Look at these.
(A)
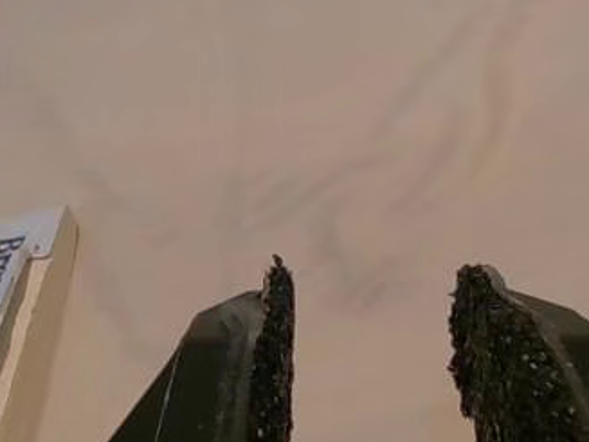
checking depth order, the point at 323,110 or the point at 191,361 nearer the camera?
the point at 191,361
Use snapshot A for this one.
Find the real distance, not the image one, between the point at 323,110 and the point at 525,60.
about 10.1 cm
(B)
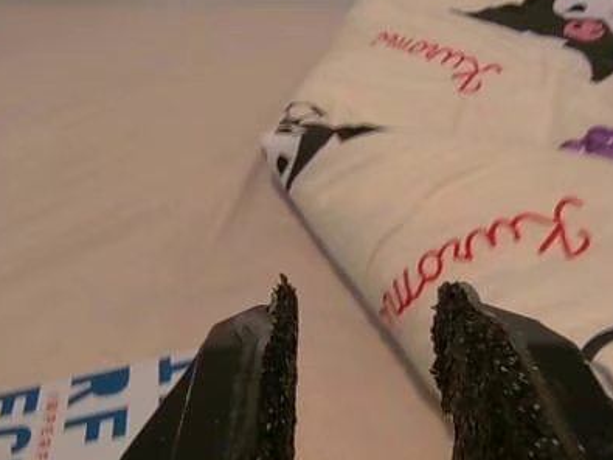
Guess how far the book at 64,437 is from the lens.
about 38.5 cm
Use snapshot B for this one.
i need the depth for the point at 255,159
about 61.2 cm
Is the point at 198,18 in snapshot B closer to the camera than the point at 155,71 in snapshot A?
nope
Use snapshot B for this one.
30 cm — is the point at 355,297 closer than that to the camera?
nope
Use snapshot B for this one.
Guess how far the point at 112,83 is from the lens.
about 78.5 cm
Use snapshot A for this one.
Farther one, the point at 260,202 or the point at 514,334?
the point at 260,202
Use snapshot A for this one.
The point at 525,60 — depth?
about 36.0 cm
